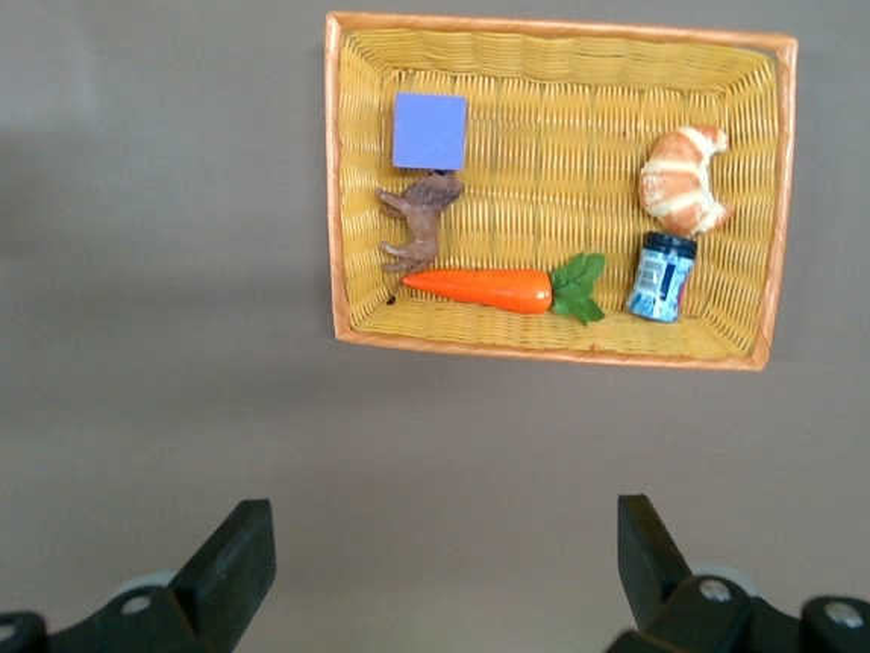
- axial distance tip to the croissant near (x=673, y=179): 365 mm
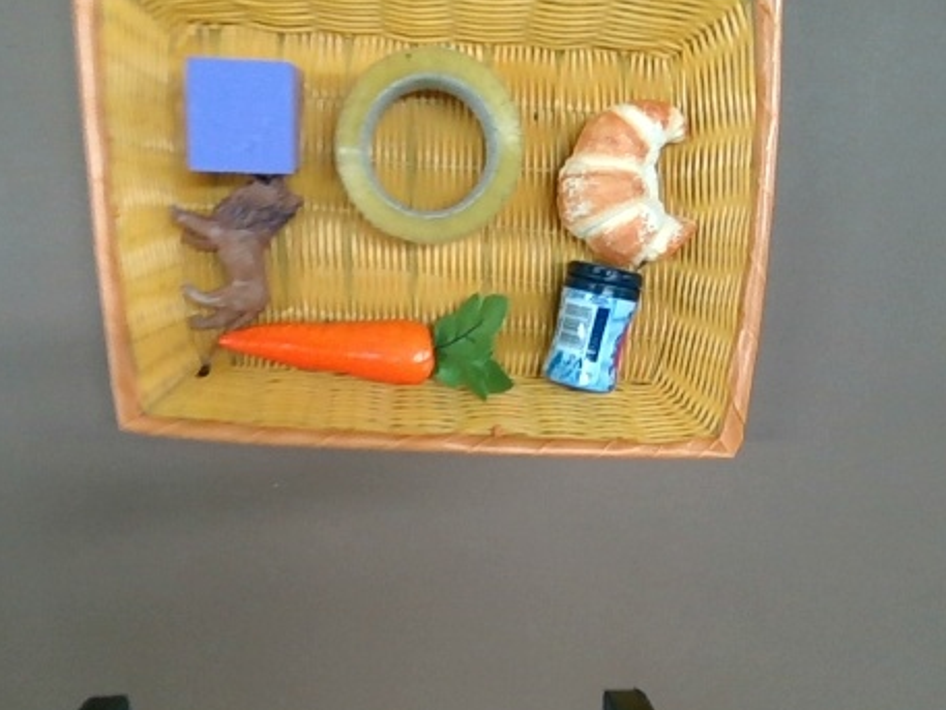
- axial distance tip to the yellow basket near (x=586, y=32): 351 mm
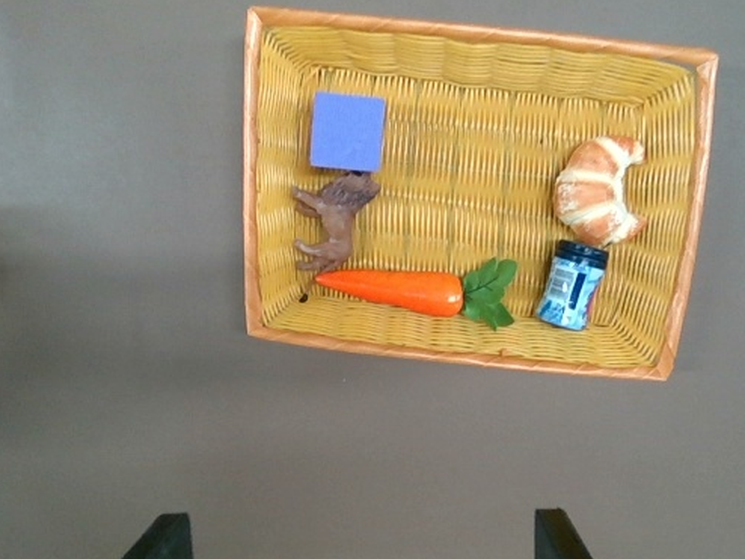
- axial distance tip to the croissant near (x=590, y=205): 367 mm
